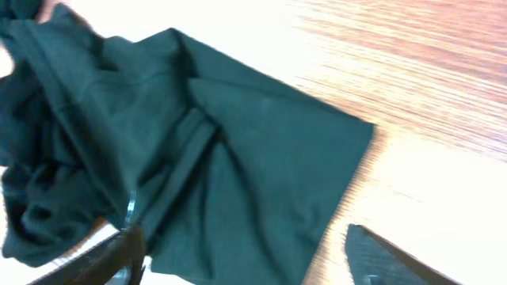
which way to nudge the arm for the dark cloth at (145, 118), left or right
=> left
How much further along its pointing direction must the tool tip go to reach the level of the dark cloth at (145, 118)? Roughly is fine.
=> approx. 0.14 m
